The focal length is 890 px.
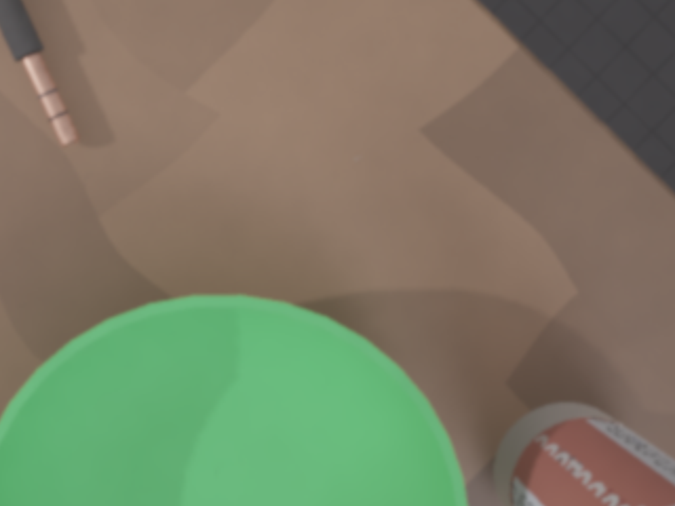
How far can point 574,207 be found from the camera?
29.9 cm

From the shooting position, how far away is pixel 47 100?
0.258 metres

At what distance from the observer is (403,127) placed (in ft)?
0.939

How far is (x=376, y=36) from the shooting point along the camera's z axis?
28.1cm

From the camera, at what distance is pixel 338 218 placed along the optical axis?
0.287m

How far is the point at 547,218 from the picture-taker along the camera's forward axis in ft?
0.978

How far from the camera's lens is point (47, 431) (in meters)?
0.264

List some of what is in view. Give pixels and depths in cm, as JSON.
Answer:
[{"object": "plug", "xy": [26, 45], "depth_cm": 25.3}]
